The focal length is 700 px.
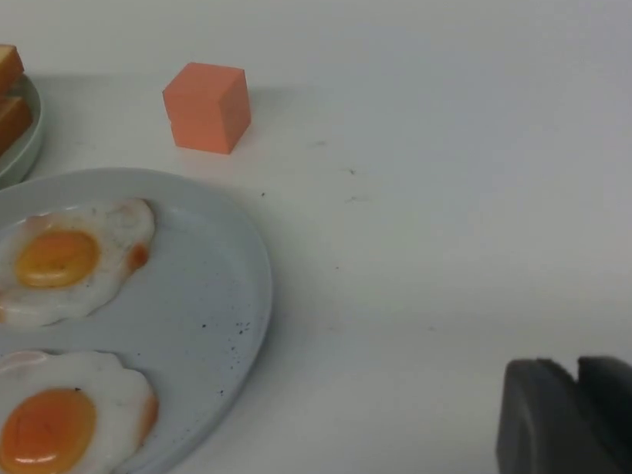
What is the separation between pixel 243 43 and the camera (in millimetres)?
477

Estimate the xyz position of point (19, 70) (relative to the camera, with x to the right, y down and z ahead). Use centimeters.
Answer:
(-17.5, -9.8, 40.8)

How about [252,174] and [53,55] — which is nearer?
[252,174]

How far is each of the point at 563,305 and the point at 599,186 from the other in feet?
0.263

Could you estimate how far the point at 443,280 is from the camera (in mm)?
309

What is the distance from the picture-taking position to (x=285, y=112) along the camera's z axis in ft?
1.359

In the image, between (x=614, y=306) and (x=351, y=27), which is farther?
(x=351, y=27)

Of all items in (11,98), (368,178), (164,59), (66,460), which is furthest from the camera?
(164,59)

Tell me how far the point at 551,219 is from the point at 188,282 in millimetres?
170

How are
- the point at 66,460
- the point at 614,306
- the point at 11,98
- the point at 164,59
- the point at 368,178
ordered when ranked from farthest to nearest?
the point at 164,59 > the point at 11,98 > the point at 368,178 > the point at 614,306 > the point at 66,460

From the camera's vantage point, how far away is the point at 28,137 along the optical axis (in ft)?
1.351

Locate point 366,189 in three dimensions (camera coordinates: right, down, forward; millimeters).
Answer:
(25, -24, 357)

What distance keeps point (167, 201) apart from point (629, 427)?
0.284 m

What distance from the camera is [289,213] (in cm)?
34.9

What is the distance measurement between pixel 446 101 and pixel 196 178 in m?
0.150

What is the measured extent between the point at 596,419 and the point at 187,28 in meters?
0.462

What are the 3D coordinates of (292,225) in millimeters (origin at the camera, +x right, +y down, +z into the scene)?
(-12, -6, 342)

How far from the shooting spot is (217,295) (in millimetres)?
308

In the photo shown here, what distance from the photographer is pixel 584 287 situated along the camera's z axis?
0.299 metres

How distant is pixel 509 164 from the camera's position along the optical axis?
1.184 feet

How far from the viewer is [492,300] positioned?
298 millimetres

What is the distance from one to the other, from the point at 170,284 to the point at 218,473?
96 mm

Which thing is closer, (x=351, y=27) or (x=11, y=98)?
(x=11, y=98)
